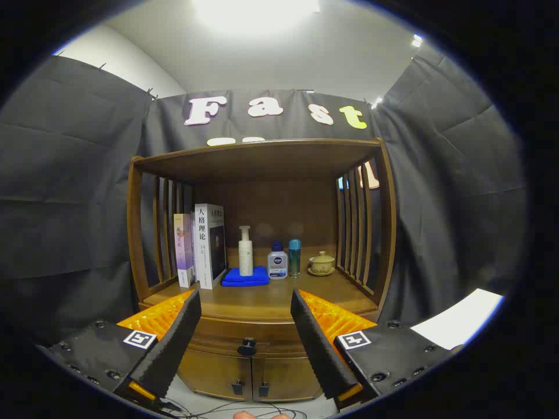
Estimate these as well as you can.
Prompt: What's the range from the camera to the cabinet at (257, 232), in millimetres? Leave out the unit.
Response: 652

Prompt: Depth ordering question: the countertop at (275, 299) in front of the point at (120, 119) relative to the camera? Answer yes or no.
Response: yes

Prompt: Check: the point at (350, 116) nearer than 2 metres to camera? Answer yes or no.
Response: yes

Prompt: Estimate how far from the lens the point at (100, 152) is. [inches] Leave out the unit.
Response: 24.2

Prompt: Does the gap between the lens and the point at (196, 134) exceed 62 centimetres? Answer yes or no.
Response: yes

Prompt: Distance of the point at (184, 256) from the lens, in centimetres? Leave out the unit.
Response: 43.8

